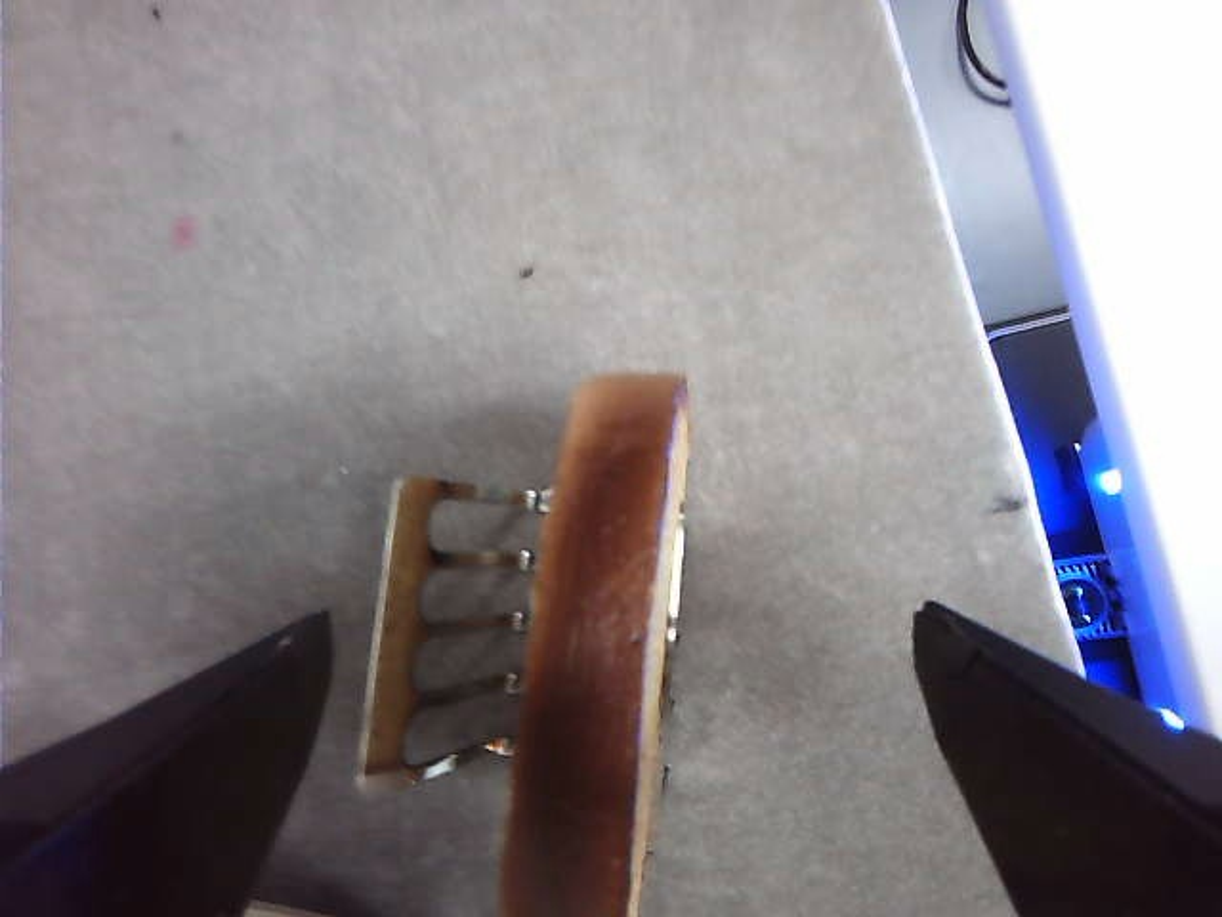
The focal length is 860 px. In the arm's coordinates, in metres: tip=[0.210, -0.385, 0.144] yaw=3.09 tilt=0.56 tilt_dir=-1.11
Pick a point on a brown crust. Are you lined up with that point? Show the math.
Brown crust: at (611, 478)
Where the gripper would land: (755, 602)
Error right in the picture ~ -0.001 m
Error up in the picture ~ 0.024 m
Picture right, in the arm's axes = (cos(yaw), sin(yaw)) = (cos(3.09), sin(3.09)) = (-0.999, 0.052)
Picture up, in the arm's axes = (-sin(yaw), cos(yaw)) = (-0.052, -0.999)
Move = error right * picture right + error up * picture up = -0.001 * (-0.999, 0.052) + 0.024 * (-0.052, -0.999) = (0.000, -0.024) m
Target = tip + move = (0.210, -0.385) + (0.000, -0.024) = (0.210, -0.409) m
Distance to move = sqrt(0.000**2 + (-0.024)**2) = 0.024 m
Lined up (within 0.02 m)? 0.024 >= 0.02, so no
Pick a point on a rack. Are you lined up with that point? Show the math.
Rack: at (411, 631)
Where the gripper would land: (755, 602)
Error right in the picture ~ -0.083 m
Error up in the picture ~ -0.005 m
Picture right, in the arm's axes = (cos(yaw), sin(yaw)) = (cos(3.09), sin(3.09)) = (-0.999, 0.052)
Picture up, in the arm's axes = (-sin(yaw), cos(yaw)) = (-0.052, -0.999)
Move = error right * picture right + error up * picture up = -0.083 * (-0.999, 0.052) + (-0.005) * (-0.052, -0.999) = (0.083, 0.001) m
Target = tip + move = (0.210, -0.385) + (0.083, 0.001) = (0.293, -0.384) m
Distance to move = sqrt(0.083**2 + 0.001**2) = 0.083 m
Lined up (within 0.02 m)? 0.083 >= 0.02, so no
